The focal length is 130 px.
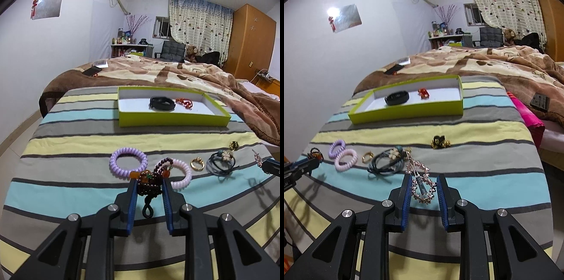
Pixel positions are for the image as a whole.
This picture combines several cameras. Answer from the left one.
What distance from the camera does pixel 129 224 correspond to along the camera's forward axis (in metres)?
0.064

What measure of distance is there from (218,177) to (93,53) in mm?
2308

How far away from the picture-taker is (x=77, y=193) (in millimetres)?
145

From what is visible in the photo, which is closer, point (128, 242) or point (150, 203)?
point (128, 242)

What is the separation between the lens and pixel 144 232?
0.115m

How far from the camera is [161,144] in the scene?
222 millimetres

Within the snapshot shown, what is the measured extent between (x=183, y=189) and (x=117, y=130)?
15.6cm

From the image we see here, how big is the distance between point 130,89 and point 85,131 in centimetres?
18.5

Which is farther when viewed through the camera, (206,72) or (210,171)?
(206,72)

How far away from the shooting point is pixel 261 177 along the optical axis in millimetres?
171

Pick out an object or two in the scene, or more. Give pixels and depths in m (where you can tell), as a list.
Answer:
- dark bead bracelet (150, 185)
- pink coil hair tie (182, 175)
- flower (227, 155): 0.195 m
- phone (92, 71): 0.779 m
- purple coil hair tie (128, 161)
- brown blanket (258, 107): 0.657 m

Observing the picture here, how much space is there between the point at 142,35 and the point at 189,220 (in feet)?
9.953

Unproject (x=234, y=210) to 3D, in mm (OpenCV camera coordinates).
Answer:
(131, 98, 129)

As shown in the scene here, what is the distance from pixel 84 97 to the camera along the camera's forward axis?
35.8 cm

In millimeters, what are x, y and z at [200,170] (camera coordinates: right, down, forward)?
(93, 46, 185)

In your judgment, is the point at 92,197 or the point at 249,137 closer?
the point at 92,197

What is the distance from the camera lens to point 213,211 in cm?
13.2

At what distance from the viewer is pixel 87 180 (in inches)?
6.32
